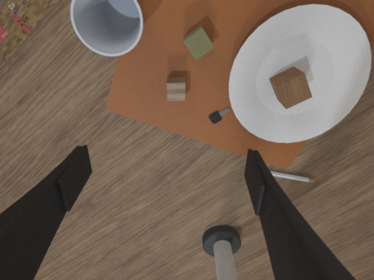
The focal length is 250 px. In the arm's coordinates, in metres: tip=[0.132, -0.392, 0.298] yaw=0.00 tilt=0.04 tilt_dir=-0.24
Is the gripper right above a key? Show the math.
Key: at (218, 115)
Where the gripper would land: (177, 48)
Gap right in the image ≈ 0.070 m
Gap up in the image ≈ -0.112 m
Image right, in the arm's axes = (cos(yaw), sin(yaw)) = (cos(0.00), sin(0.00)) = (1.000, 0.000)
Image up, in the arm's axes = (-sin(yaw), cos(yaw)) = (0.000, 1.000)
Move = gap right × image right + gap up × image up = 0.070 × (1.000, 0.000) + (-0.112) × (0.000, 1.000) = (0.070, -0.112) m
Goal = tip + move = (0.132, -0.392) + (0.070, -0.112) = (0.202, -0.504) m
Length of the move = √(0.070² + (-0.112)²) = 0.132 m
Lined up (within 0.02 m)? 0.132 ≥ 0.02, so no
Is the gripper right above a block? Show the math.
Block: at (198, 43)
Where the gripper would land: (177, 48)
Gap right in the image ≈ 0.029 m
Gap up in the image ≈ 0.014 m
Image right, in the arm's axes = (cos(yaw), sin(yaw)) = (cos(0.00), sin(0.00)) = (1.000, 0.000)
Image up, in the arm's axes = (-sin(yaw), cos(yaw)) = (0.000, 1.000)
Move = gap right × image right + gap up × image up = 0.029 × (1.000, 0.000) + 0.014 × (0.000, 1.000) = (0.029, 0.014) m
Goal = tip + move = (0.132, -0.392) + (0.029, 0.014) = (0.161, -0.378) m
Length of the move = √(0.029² + 0.014²) = 0.032 m
Lined up (within 0.02 m)? 0.032 ≥ 0.02, so no
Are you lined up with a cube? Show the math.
Cube: at (176, 88)
Where the gripper would land: (177, 48)
Gap right in the image ≈ -0.003 m
Gap up in the image ≈ -0.055 m
Image right, in the arm's axes = (cos(yaw), sin(yaw)) = (cos(0.00), sin(0.00)) = (1.000, 0.000)
Image up, in the arm's axes = (-sin(yaw), cos(yaw)) = (0.000, 1.000)
Move = gap right × image right + gap up × image up = -0.003 × (1.000, 0.000) + (-0.055) × (0.000, 1.000) = (-0.003, -0.055) m
Goal = tip + move = (0.132, -0.392) + (-0.003, -0.055) = (0.129, -0.447) m
Length of the move = √((-0.003)² + (-0.055)²) = 0.055 m
Lined up (within 0.02 m)? 0.055 ≥ 0.02, so no
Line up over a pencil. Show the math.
Pencil: at (292, 177)
Where the gripper would land: (177, 48)
Gap right in the image ≈ 0.230 m
Gap up in the image ≈ -0.245 m
Image right, in the arm's axes = (cos(yaw), sin(yaw)) = (cos(0.00), sin(0.00)) = (1.000, 0.000)
Image up, in the arm's axes = (-sin(yaw), cos(yaw)) = (0.000, 1.000)
Move = gap right × image right + gap up × image up = 0.230 × (1.000, 0.000) + (-0.245) × (0.000, 1.000) = (0.230, -0.245) m
Goal = tip + move = (0.132, -0.392) + (0.230, -0.245) = (0.362, -0.637) m
Length of the move = √(0.230² + (-0.245)²) = 0.336 m
Lined up to begin with (within 0.02 m)? 0.336 ≥ 0.02, so no
